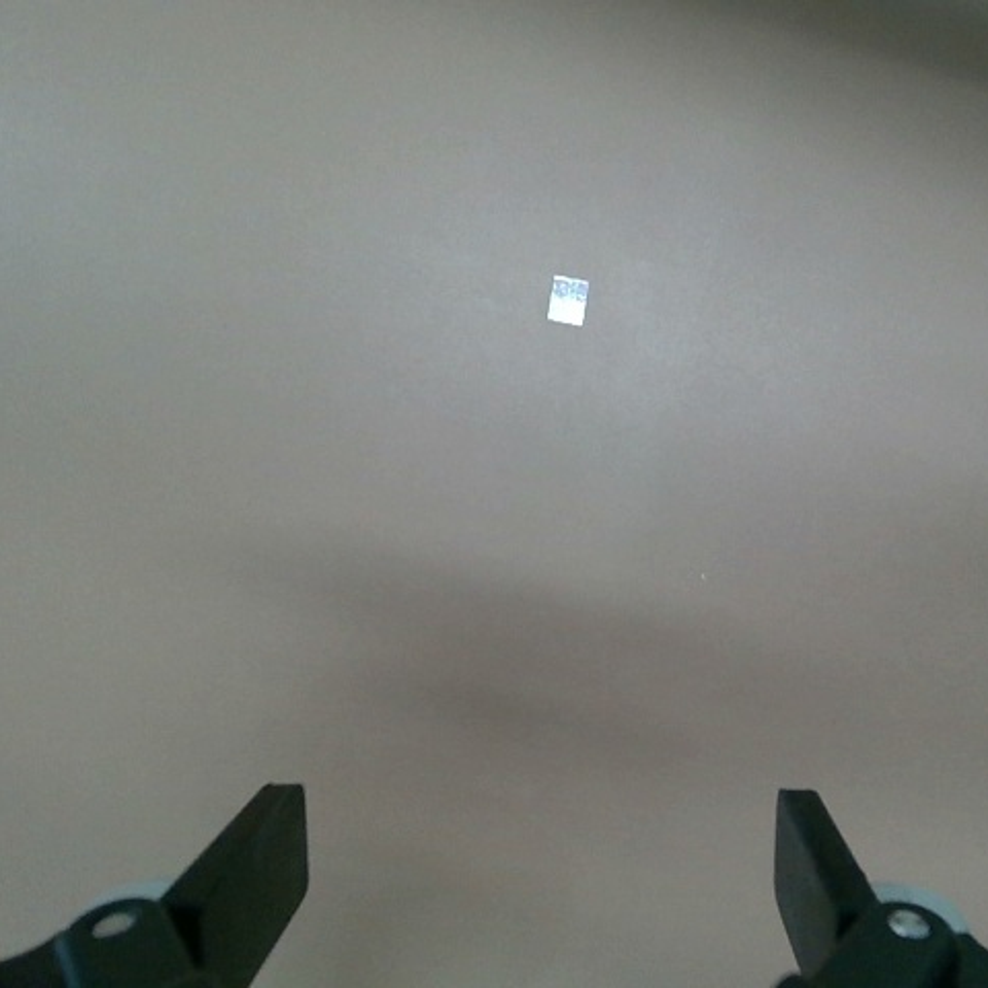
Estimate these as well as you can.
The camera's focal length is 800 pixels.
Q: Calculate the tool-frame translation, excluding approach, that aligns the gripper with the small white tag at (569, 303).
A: left 0.008 metres, up 0.163 metres
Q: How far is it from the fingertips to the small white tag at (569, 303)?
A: ~0.423 metres
